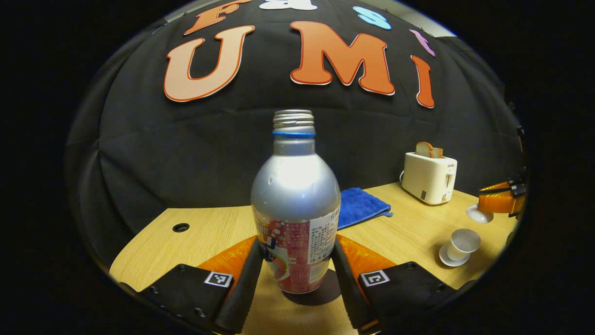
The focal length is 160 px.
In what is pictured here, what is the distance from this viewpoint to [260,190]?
3.45 inches

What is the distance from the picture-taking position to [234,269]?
0.073 meters

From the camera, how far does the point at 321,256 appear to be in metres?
0.097

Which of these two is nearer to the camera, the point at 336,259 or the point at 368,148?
the point at 336,259

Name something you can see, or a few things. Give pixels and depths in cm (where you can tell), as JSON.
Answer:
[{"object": "wooden table", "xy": [212, 230], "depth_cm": 27.3}, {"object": "open white teacup", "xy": [463, 241]}, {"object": "silver bottle", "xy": [295, 186], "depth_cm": 8.2}]

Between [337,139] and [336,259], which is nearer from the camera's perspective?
[336,259]

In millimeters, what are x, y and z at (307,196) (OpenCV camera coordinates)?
(5, 18, 81)

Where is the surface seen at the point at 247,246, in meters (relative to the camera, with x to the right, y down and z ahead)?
(-0.041, 0.073, 0.108)

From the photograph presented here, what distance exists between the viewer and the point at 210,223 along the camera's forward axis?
0.299 meters

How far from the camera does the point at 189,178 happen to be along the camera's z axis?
0.372 m

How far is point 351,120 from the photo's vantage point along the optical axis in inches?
15.56

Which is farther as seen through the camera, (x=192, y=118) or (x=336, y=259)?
(x=192, y=118)

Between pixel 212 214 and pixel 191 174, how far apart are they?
0.473 feet

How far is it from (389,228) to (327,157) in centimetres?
25.9

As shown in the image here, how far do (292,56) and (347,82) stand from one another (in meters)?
0.167

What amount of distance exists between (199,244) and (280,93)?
42.3 cm

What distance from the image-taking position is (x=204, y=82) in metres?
0.284

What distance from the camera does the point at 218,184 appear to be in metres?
0.393
